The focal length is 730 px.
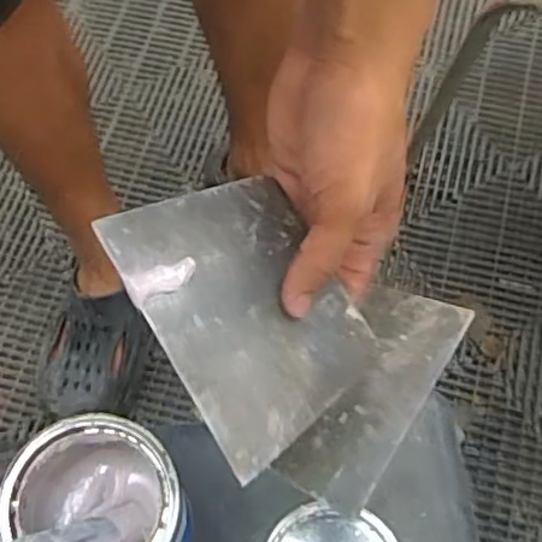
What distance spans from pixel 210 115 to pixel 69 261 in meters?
0.305

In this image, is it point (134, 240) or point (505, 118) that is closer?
point (134, 240)

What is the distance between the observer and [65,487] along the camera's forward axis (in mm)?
459

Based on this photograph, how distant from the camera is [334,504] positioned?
0.434 metres

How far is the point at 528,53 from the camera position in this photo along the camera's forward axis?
111.7cm

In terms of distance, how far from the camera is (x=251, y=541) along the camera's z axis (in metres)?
0.516

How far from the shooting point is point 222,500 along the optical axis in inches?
20.99

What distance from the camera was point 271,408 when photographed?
35.8 centimetres

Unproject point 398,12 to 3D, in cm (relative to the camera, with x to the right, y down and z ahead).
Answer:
(5.5, -11.2, 32.7)

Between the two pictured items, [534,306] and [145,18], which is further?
[145,18]

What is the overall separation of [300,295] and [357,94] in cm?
10.0

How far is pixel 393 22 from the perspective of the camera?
328mm

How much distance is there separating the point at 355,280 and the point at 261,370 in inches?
2.78

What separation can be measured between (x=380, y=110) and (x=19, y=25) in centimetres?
43.2

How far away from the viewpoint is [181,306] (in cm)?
35.9

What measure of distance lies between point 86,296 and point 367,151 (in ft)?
1.933

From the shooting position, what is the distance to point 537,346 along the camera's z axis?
918mm

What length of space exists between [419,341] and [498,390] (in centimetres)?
52.8

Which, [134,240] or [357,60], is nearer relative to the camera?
[357,60]

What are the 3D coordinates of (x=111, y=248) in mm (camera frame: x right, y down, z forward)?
(-80, -11, 363)

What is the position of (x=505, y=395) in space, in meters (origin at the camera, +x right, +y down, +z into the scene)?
(0.284, 0.152, 0.891)

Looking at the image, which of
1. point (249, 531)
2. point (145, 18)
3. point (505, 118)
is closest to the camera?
point (249, 531)

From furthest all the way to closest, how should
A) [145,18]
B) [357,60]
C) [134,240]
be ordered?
[145,18], [134,240], [357,60]
